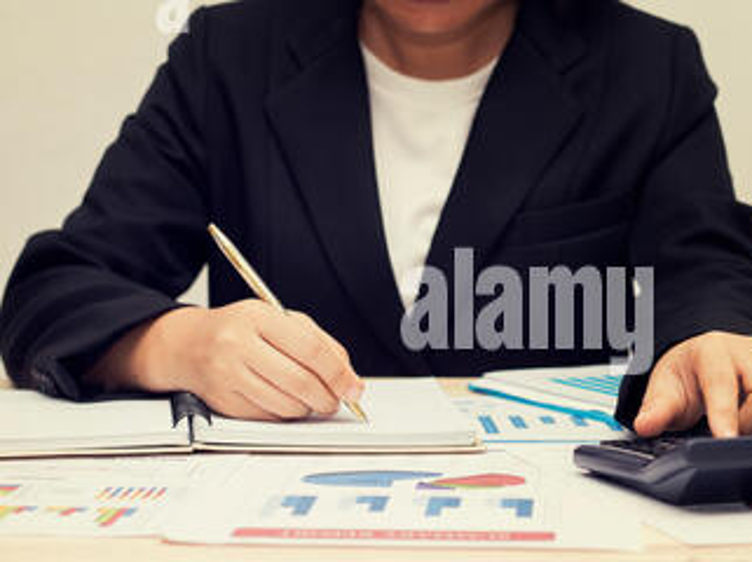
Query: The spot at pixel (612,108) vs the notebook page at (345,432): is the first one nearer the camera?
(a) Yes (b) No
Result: (b) No
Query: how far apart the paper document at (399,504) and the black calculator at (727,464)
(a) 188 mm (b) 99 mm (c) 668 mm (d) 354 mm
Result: (a) 188 mm
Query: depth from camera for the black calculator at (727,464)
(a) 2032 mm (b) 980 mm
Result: (b) 980 mm
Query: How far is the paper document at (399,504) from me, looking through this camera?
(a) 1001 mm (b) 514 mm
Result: (a) 1001 mm
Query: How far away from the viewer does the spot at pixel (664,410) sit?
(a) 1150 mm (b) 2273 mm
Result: (a) 1150 mm
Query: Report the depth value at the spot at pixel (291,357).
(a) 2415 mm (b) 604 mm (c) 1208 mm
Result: (c) 1208 mm
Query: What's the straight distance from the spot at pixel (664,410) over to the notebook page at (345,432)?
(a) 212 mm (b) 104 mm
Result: (a) 212 mm
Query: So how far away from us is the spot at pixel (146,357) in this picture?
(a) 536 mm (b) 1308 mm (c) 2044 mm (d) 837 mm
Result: (b) 1308 mm
